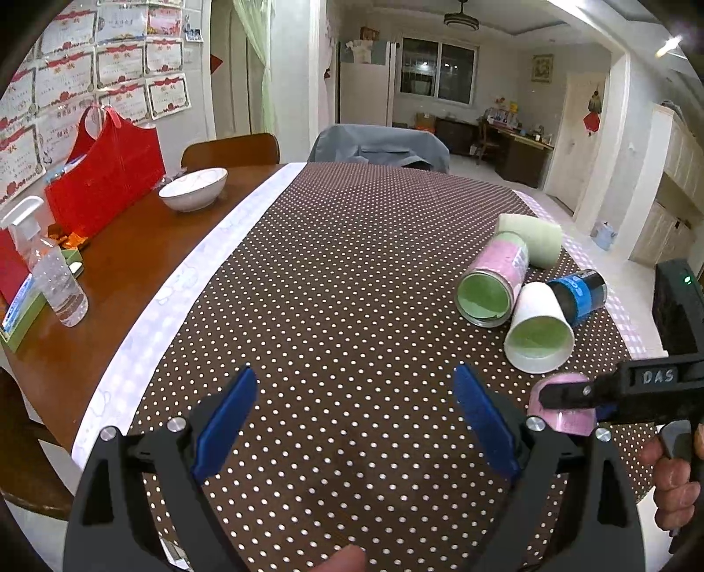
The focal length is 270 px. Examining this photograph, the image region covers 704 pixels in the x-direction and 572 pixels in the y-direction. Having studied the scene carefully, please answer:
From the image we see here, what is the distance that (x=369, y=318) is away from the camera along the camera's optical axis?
288 mm

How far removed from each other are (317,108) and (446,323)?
2329mm

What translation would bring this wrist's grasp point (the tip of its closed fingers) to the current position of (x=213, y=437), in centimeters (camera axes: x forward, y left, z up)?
(-6.3, 4.3, -0.9)

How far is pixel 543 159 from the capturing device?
9.463 ft

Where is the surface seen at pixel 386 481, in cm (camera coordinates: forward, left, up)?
(16.4, -2.4, -13.7)

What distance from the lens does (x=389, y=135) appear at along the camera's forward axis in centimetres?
87.9

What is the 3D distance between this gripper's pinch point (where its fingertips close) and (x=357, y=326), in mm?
149

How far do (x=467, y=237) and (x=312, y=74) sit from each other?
86.47 inches

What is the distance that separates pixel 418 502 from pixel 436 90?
17.787 feet

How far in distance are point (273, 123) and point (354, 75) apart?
1.85 m

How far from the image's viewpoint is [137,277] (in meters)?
0.33

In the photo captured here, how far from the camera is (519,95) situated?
10.633 feet

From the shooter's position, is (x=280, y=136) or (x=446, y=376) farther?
(x=280, y=136)

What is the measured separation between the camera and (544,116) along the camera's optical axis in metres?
2.71

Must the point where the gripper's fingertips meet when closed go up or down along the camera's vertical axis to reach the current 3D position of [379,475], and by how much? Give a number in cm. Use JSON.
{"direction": "down", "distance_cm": 9.9}

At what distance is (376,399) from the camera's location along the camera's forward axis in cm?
21.9

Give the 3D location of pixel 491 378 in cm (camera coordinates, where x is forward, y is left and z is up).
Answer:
(23.4, -13.5, -8.2)

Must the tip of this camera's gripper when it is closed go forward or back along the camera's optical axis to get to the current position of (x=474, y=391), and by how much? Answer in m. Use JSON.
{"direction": "back", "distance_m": 0.039}

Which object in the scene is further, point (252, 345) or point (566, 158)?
point (566, 158)

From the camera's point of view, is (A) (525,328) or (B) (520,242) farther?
(B) (520,242)

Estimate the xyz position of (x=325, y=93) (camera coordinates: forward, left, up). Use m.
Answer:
(2.045, 0.274, 1.913)

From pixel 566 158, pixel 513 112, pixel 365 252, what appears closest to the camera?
pixel 365 252

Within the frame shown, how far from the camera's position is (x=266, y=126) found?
190.0 centimetres

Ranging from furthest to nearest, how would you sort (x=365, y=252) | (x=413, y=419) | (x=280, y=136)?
(x=280, y=136) > (x=365, y=252) > (x=413, y=419)

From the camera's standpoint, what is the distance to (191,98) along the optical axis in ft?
3.00

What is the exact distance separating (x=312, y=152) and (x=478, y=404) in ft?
3.45

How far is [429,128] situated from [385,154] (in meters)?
4.21
